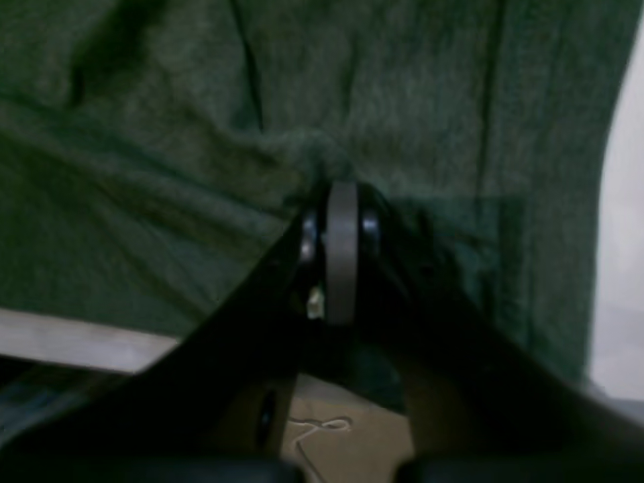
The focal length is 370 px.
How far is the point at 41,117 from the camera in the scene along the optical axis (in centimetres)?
12.2

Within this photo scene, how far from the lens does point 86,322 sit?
157 mm

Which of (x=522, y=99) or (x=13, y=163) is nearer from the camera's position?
(x=522, y=99)

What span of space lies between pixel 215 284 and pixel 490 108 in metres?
0.102

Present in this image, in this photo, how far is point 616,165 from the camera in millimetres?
90

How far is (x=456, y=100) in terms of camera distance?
97 mm

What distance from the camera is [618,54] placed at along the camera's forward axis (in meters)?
0.083

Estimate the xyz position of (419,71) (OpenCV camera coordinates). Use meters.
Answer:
(0.027, -0.046, 0.098)

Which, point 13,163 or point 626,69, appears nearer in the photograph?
point 626,69

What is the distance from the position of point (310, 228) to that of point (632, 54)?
8.9cm

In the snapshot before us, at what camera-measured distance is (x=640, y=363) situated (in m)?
0.105

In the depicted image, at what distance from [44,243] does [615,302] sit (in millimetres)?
196

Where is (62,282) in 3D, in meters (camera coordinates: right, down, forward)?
(-0.101, 0.016, 0.150)

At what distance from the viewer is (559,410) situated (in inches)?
1.89

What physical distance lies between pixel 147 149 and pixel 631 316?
0.512ft

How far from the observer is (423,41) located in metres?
0.098

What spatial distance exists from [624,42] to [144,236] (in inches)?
5.81

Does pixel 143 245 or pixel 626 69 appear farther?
pixel 143 245

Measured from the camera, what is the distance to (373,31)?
100mm

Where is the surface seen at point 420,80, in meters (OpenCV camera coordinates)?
(0.027, -0.044, 0.098)

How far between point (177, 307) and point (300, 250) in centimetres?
7.1
